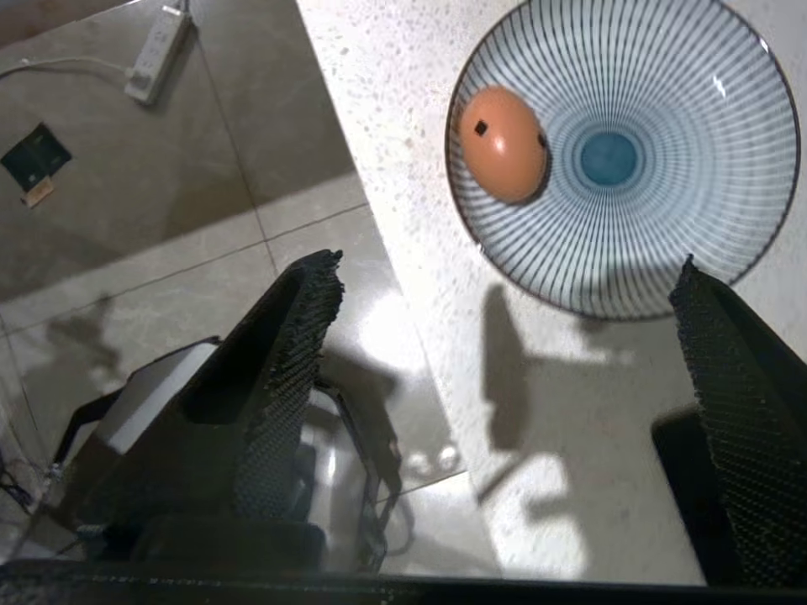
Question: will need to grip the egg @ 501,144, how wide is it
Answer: 40 millimetres

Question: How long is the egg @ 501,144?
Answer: 59 millimetres

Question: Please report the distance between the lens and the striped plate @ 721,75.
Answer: 285 millimetres

